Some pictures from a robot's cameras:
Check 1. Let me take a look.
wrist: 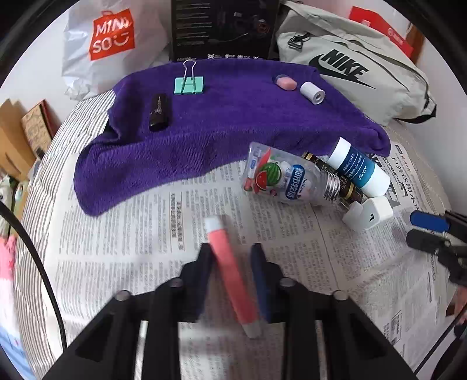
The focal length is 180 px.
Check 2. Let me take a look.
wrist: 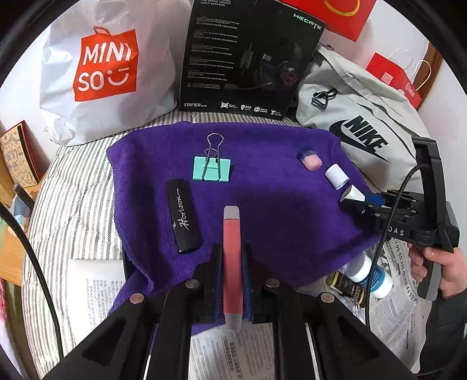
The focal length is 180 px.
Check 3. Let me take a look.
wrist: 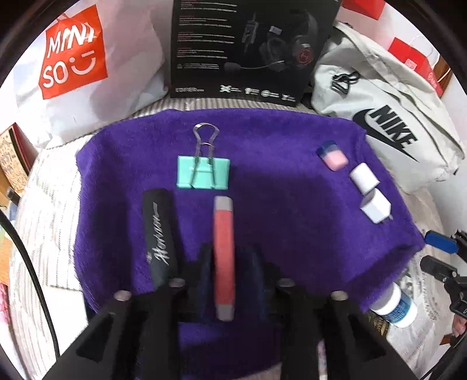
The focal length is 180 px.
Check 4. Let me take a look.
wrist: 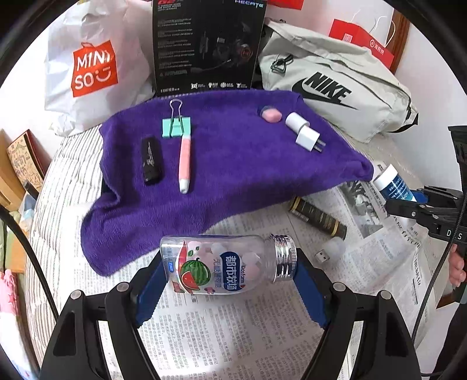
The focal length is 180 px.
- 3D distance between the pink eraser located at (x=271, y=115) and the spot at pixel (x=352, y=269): 10.1 inches
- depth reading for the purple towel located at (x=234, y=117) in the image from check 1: 7.6 inches
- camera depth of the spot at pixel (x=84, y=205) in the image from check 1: 4.8 inches
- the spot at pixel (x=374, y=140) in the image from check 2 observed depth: 9.7 inches
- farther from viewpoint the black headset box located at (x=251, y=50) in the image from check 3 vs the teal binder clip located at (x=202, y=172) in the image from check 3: the black headset box
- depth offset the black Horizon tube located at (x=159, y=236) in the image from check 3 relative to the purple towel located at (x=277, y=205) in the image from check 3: -1.6 inches
